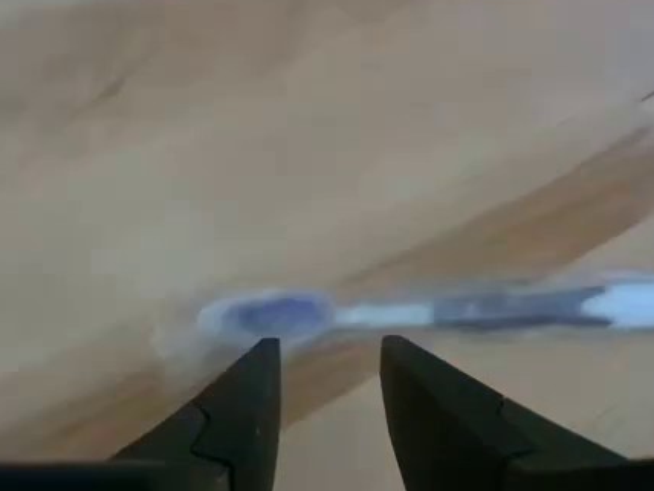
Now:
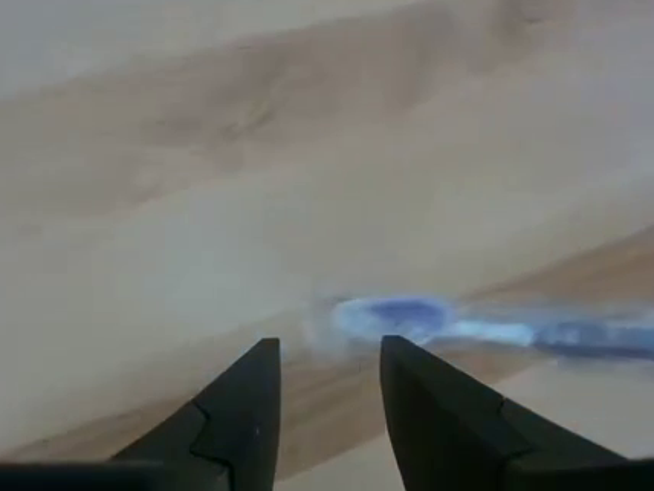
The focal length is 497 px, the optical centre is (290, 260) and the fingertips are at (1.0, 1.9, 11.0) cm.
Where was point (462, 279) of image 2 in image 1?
[339, 264]
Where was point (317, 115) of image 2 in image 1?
[173, 84]
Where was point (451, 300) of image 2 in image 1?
[328, 288]
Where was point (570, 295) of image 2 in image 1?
[468, 267]
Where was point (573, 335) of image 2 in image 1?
[473, 309]
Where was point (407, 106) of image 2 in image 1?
[274, 69]
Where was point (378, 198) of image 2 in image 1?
[243, 179]
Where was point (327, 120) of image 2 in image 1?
[185, 89]
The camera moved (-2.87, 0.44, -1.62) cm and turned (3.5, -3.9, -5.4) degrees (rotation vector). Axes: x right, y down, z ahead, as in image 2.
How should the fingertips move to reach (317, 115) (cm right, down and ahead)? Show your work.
In image 1: (173, 84)
Lens distortion: small
With the camera's turn undone = (173, 84) rotated by (-3.5, 3.9, 5.4) degrees = (225, 111)
Parallax in x = 225 - 317 = -92 px
Pixels from centre = 225 - 290 = -65 px
Depth = (focal length * move right - pixels from centre * move ahead) / parallax = (497 * (-2.87) - (-65) * (-1.62)) / (-92) = (-1426.39 - 105.3) / (-92) = -1531.69 / (-92) = 16.6 cm
Right of the camera = (x - centre x) * depth / focal length = (317 - 290) * 16.6 / 497 = 0.9 cm
Down from the camera = (y - centre y) * depth / focal length = (115 - 260) * 16.6 / 497 = -4.8 cm
Offset = (right, down, depth) - fingertips = (0.9, -4.8, 16.6) - (1.0, 1.9, 11.0) = (-0.1, -6.7, 5.6) cm
Between the fingers? no
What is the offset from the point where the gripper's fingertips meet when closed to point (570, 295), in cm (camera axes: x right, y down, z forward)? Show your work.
In image 1: (468, 267)
Lens distortion: small
With the camera's turn undone = (468, 267) rotated by (-3.5, 3.9, 5.4) degrees = (505, 317)
Parallax in x = 505 - 570 = -65 px
Pixels from centre = 505 - 290 = 215 px
Depth = (focal length * move right - pixels from centre * move ahead) / parallax = (497 * (-2.87) - 215 * (-1.62)) / (-65) = (-1426.39 - (-348.3)) / (-65) = -1078.09 / (-65) = 16.6 cm
Right of the camera ~ 9.5 cm
Down from the camera ~ 1.2 cm
Offset = (right, down, depth) - fingertips = (9.5, 1.2, 16.6) - (1.0, 1.9, 11.0) = (8.5, -0.7, 5.6) cm
Between the fingers? no
